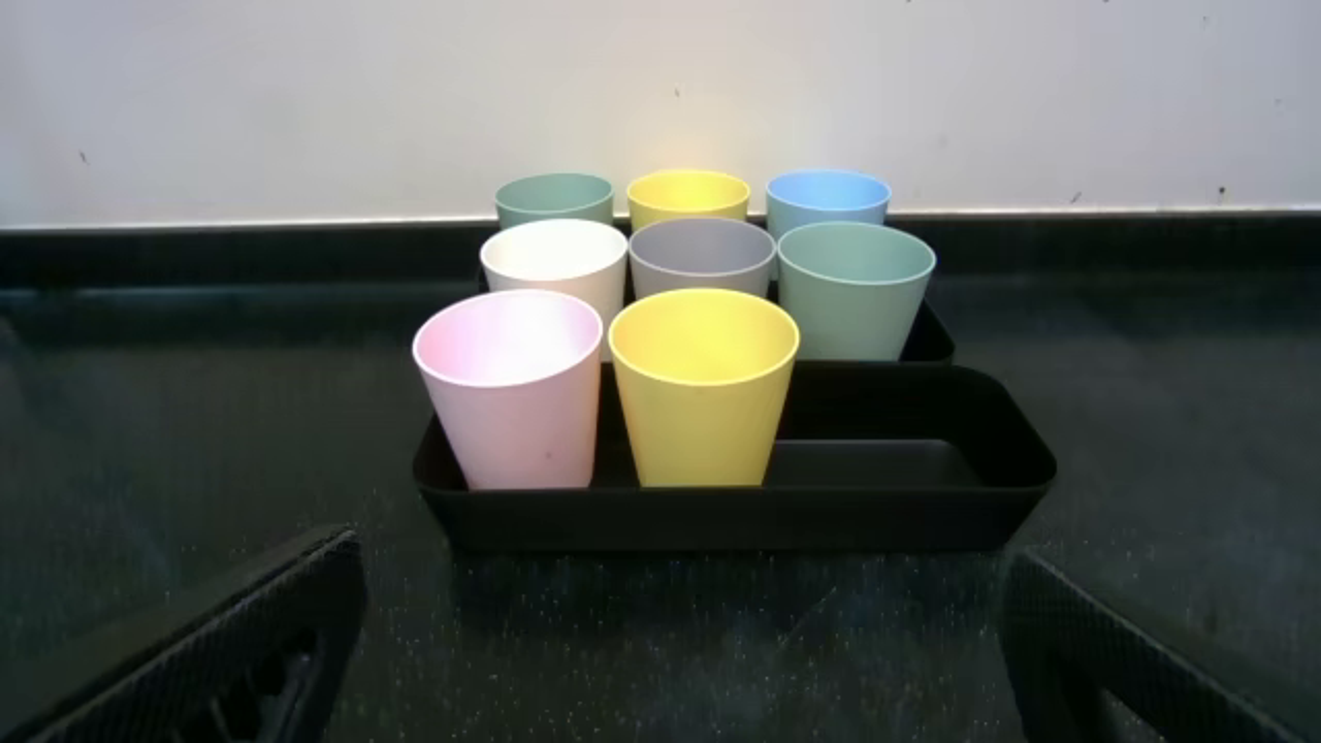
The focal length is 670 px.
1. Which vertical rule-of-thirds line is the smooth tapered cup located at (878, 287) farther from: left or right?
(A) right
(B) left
B
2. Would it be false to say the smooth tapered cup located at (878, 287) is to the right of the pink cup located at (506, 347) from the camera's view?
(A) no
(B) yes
A
